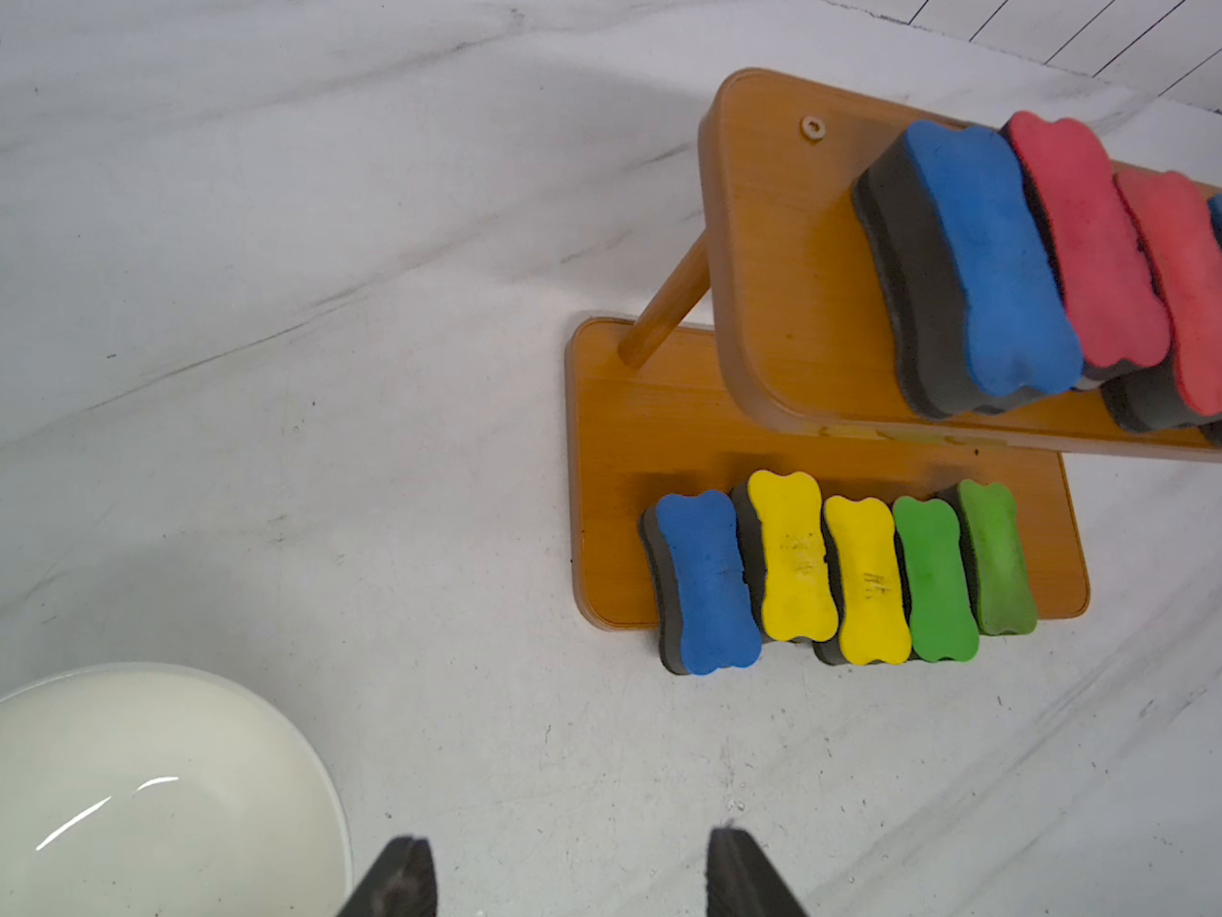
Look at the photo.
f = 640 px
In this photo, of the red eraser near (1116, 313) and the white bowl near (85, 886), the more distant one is the white bowl.
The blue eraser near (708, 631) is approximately 0.037 m in width.
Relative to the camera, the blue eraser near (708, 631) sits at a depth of 0.257 m.
